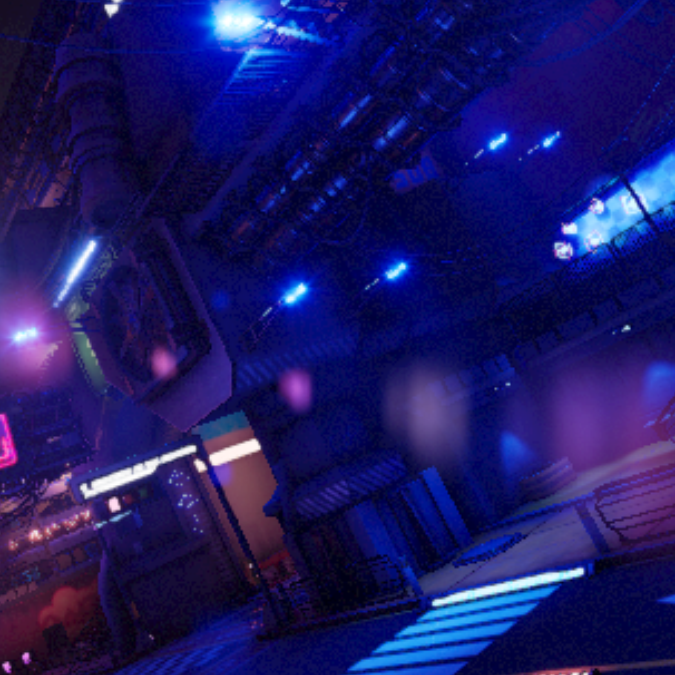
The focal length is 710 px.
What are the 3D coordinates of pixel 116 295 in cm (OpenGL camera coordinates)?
(-731, 137, -2262)

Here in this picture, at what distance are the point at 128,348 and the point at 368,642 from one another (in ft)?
38.7

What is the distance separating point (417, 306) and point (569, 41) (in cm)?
1421

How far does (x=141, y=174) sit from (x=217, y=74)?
598cm

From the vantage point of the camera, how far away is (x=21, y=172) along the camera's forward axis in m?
69.6

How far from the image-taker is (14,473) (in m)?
34.8

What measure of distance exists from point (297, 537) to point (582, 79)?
77.6 ft

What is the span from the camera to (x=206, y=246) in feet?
72.6

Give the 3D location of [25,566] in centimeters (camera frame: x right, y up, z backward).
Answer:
(-2549, -1878, -5394)

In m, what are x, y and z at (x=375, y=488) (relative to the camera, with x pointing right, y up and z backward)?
(1.05, -4.86, -22.90)

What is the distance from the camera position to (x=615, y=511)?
1920cm

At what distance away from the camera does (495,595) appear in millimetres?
16654

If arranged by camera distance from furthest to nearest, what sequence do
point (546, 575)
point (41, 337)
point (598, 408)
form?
point (41, 337) → point (598, 408) → point (546, 575)

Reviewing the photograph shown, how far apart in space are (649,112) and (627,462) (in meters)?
15.3

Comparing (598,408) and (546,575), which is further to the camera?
(598,408)

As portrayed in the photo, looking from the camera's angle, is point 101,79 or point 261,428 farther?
point 101,79

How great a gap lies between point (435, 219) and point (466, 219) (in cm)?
139

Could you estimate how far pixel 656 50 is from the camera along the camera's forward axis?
31.8 meters

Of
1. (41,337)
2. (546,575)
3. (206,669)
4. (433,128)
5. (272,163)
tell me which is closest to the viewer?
(546,575)

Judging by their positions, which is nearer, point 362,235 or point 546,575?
point 546,575

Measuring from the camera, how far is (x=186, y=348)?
2045 centimetres

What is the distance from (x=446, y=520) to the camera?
23.5 metres

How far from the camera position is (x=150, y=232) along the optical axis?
2154cm
